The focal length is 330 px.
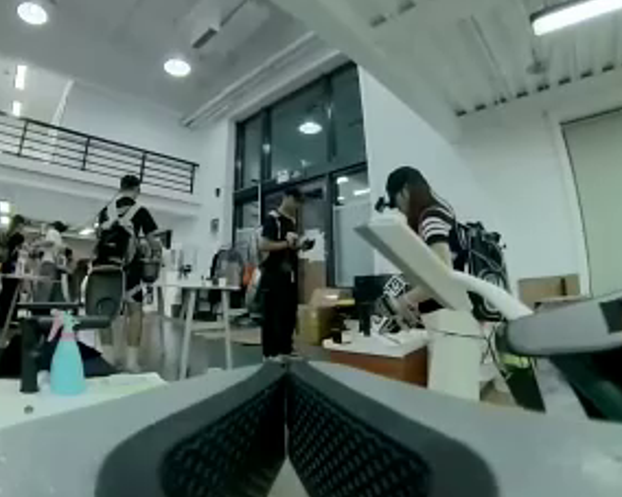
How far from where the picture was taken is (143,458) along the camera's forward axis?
0.057 metres

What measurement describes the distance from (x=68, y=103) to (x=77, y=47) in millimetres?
1061

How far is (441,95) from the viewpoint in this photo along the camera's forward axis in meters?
3.077

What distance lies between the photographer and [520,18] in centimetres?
193.5

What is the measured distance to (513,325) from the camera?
0.676 feet

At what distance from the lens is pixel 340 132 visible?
4.906m

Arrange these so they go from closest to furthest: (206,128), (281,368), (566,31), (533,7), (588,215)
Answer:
1. (281,368)
2. (533,7)
3. (566,31)
4. (588,215)
5. (206,128)

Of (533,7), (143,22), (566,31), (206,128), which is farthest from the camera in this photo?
(206,128)

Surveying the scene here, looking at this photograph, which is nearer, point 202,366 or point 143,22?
point 202,366

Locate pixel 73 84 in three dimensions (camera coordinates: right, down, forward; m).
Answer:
(-4.416, -2.949, 4.784)

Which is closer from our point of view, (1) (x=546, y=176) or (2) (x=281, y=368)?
(2) (x=281, y=368)

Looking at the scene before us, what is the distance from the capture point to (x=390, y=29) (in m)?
2.039

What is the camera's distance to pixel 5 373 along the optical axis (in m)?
0.762

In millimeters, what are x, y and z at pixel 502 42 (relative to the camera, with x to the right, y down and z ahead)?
(1637, -1663, 2234)

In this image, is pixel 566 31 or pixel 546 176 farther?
pixel 546 176

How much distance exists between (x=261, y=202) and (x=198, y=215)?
1.664 metres

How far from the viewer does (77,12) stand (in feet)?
11.828

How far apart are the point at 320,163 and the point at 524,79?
3.117 metres

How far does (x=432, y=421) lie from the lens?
0.073 meters

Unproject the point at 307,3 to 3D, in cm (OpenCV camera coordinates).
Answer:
(-0.3, -142.5, 161.2)

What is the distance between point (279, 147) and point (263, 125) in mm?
651

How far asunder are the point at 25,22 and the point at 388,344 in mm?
6591

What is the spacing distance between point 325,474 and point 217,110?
6979 mm
